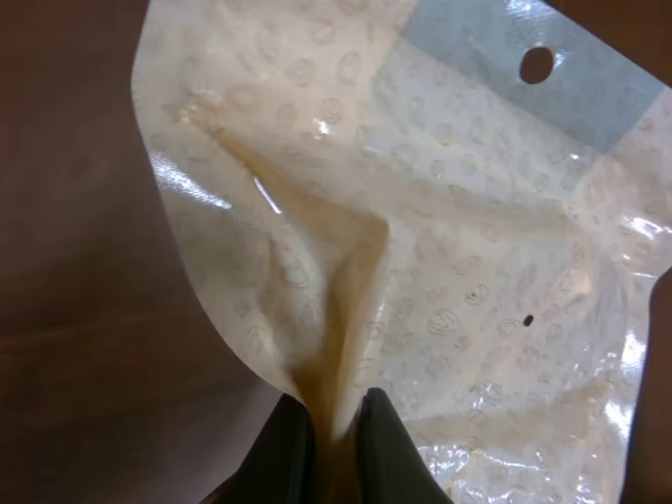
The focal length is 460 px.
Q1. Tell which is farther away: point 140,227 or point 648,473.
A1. Point 648,473 is the more distant one.

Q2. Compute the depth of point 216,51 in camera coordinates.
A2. I'd estimate 14 in.

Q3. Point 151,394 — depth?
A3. It's roughly 14 in from the lens.

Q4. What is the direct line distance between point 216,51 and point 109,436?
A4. The distance is about 12 in.

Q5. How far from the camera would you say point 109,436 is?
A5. Roughly 14 in from the viewpoint.

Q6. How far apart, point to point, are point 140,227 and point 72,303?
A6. That's roughly 3 in.

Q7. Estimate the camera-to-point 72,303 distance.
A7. I'd say 14 in.

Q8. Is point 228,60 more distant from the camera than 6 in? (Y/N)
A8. Y

